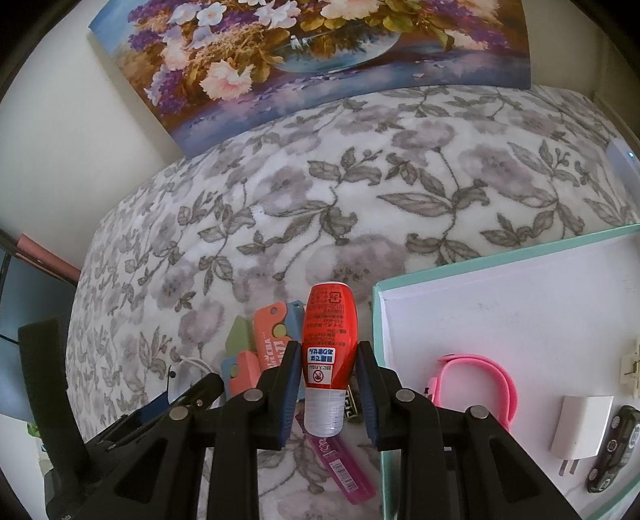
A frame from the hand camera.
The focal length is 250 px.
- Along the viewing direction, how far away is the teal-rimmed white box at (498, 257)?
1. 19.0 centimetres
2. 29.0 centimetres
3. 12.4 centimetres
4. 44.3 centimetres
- 3
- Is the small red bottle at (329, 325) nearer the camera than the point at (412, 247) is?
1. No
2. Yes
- 2
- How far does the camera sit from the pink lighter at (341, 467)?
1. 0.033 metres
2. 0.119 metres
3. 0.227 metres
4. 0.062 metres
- 2
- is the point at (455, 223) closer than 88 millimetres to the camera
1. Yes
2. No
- 2
